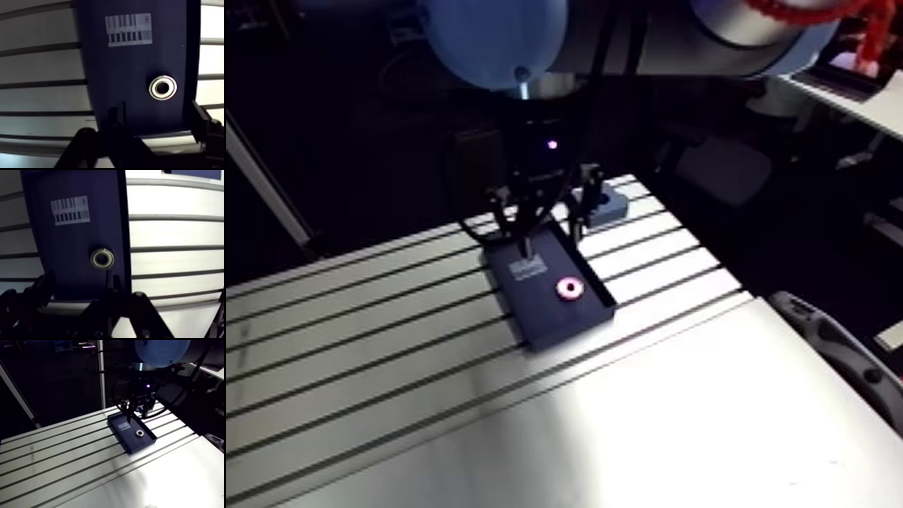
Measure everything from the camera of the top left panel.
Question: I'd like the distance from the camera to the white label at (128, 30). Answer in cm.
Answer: The depth is 21.9 cm.

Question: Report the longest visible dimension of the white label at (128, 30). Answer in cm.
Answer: I'd guess 5.1 cm.

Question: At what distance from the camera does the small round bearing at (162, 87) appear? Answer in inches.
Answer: Somewhere near 9.9 in.

